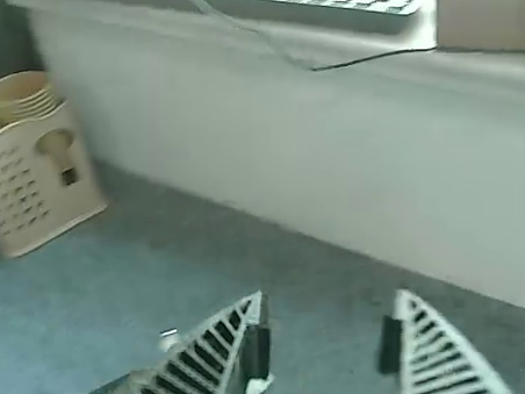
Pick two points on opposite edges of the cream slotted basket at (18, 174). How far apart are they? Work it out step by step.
True span ≈ 14.5 cm
Edge pixels: (3, 128), (45, 242)
Apparent span = √((45 − 3)² + (242 − 128)²) = 121 px
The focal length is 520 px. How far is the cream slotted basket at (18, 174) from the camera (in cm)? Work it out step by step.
Distance = focal length × true span ÷ apparent span = 520 × 14.5 ÷ 121 = 62.3 cm
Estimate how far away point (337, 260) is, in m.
0.616
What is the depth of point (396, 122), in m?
0.495
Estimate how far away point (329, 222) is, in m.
0.623
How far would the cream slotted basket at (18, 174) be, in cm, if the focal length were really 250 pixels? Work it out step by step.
Distance = focal length × true span ÷ apparent span = 250 × 14.5 ÷ 121 = 30.0 cm
